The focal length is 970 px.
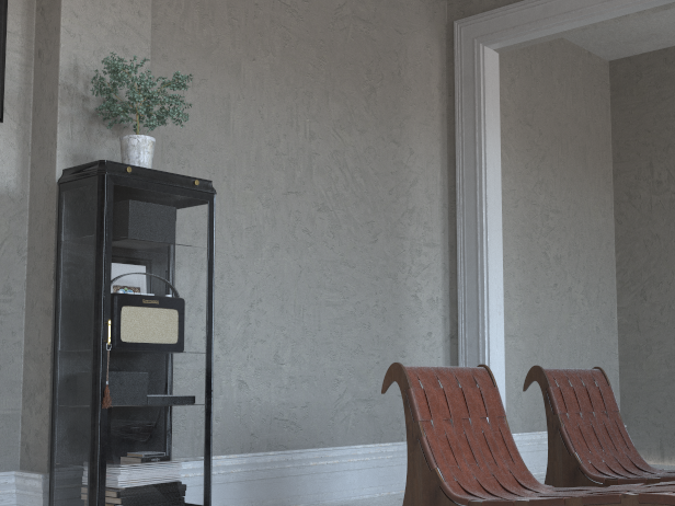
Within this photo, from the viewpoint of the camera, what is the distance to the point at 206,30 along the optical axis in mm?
4831

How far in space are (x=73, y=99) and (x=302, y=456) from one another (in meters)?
2.20

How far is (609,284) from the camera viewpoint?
794cm

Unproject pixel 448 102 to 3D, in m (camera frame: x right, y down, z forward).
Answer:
(0.72, -0.98, 6.39)

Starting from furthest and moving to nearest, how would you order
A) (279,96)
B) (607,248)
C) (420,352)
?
(607,248) → (420,352) → (279,96)

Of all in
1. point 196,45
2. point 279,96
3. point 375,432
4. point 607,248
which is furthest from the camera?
point 607,248

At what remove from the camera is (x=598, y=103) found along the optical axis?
8.06m

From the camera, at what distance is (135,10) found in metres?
4.25

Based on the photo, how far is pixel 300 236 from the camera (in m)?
5.23

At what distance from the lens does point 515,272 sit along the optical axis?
686 cm

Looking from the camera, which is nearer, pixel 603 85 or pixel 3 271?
pixel 3 271

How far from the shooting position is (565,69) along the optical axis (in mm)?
7676

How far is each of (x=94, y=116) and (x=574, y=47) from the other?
4877 millimetres

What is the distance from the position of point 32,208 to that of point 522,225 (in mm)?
3965

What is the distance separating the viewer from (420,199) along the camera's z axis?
607 cm

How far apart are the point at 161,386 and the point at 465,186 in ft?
10.1

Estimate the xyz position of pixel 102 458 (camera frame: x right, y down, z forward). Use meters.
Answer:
(-0.84, 0.73, 3.42)

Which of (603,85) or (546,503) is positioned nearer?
(546,503)

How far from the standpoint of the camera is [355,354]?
5.49 metres

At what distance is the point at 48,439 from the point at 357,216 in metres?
2.43

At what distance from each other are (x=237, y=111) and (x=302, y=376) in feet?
4.70

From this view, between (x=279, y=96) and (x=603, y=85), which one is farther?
(x=603, y=85)

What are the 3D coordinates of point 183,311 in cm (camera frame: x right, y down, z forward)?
(-60, 23, 377)
